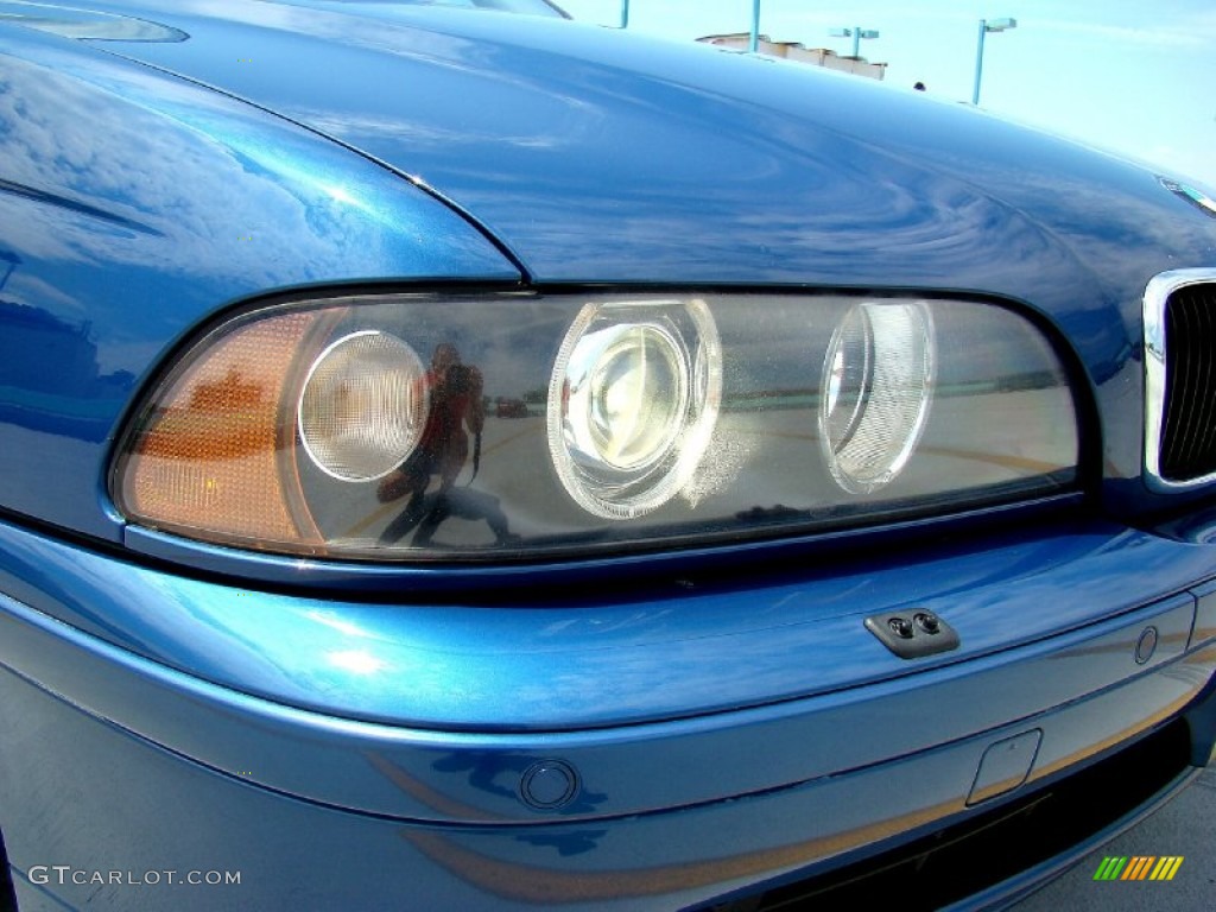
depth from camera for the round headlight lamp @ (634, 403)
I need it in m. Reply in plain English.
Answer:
From the viewpoint of this photo, the round headlight lamp @ (634, 403) is 1.056 meters away.
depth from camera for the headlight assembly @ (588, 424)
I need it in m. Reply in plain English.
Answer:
From the viewpoint of this photo, the headlight assembly @ (588, 424) is 1.041 meters away.
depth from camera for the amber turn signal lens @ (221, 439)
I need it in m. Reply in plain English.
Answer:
From the viewpoint of this photo, the amber turn signal lens @ (221, 439) is 1.002 meters away.
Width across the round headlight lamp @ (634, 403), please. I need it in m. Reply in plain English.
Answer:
The true width of the round headlight lamp @ (634, 403) is 0.139 meters.
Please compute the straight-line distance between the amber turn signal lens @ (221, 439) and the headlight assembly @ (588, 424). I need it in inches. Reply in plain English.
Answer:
The distance of the amber turn signal lens @ (221, 439) from the headlight assembly @ (588, 424) is about 8.6 inches.
